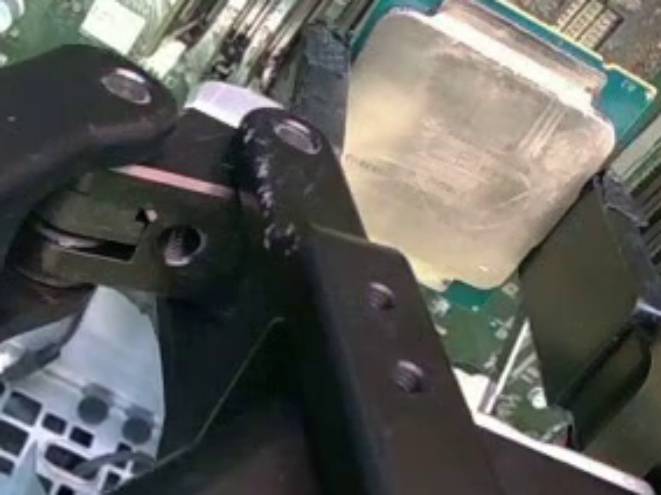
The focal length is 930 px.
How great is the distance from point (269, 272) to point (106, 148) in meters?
0.021

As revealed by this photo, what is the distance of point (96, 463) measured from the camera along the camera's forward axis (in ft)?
1.030

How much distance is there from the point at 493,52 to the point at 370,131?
2.2 centimetres

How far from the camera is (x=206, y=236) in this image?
0.349 ft

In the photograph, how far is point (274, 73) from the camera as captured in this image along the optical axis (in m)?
0.235

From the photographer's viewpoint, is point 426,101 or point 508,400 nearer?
point 426,101

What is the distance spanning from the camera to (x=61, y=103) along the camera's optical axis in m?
0.097

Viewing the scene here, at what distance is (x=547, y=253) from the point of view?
15.0cm

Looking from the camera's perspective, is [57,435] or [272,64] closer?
[272,64]

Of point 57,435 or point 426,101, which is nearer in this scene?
point 426,101

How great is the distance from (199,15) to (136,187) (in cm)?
12.7

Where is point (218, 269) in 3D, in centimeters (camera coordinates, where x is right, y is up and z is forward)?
(-1.3, -0.2, 10.8)

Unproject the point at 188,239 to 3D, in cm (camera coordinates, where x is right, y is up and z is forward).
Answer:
(-1.6, 0.1, 10.8)

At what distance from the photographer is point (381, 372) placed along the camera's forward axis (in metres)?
0.077

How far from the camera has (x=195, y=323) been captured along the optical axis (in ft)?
0.357

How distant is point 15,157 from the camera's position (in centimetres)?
8.6

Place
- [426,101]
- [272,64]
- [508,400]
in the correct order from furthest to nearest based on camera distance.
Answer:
1. [508,400]
2. [272,64]
3. [426,101]

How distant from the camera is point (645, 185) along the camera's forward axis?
0.249 metres

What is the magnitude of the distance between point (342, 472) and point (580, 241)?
82 mm

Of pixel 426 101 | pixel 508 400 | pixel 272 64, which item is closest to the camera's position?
pixel 426 101

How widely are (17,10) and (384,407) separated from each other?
0.638 feet

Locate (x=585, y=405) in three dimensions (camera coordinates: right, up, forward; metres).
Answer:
(0.035, -0.021, 0.124)

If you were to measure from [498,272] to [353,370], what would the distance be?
0.086 metres
